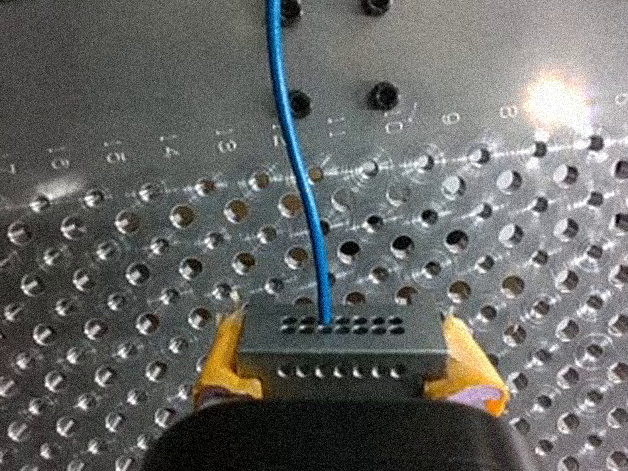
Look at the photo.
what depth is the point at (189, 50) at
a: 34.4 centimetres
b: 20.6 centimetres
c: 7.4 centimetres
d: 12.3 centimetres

b: 20.6 centimetres

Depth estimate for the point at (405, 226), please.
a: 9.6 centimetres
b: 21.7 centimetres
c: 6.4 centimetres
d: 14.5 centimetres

b: 21.7 centimetres

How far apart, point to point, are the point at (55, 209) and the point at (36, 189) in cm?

0.9 centimetres

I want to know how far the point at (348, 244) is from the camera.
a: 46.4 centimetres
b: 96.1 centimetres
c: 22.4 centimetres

c: 22.4 centimetres

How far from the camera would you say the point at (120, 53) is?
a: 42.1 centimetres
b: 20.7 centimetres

b: 20.7 centimetres

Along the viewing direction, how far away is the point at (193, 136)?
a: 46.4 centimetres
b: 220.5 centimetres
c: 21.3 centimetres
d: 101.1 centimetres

c: 21.3 centimetres

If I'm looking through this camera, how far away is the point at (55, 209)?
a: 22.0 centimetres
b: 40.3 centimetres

a: 22.0 centimetres

